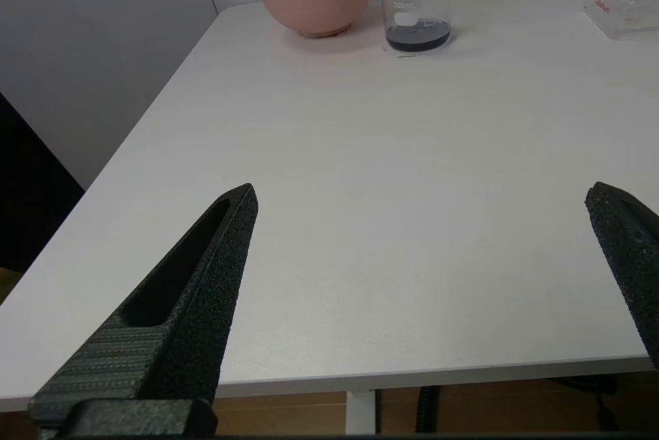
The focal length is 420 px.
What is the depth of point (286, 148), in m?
0.359
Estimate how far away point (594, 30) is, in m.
0.448
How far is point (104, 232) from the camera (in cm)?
31.1
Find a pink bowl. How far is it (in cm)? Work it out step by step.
Pixel: (316, 6)
Endpoints: (266, 7), (364, 7)
Span in the image = 364 − 266 = 98 px
Physical span ≈ 11.4 cm
Distance = focal length × physical span ÷ span in the image = 420 × 11.4 ÷ 98 = 48.9 cm
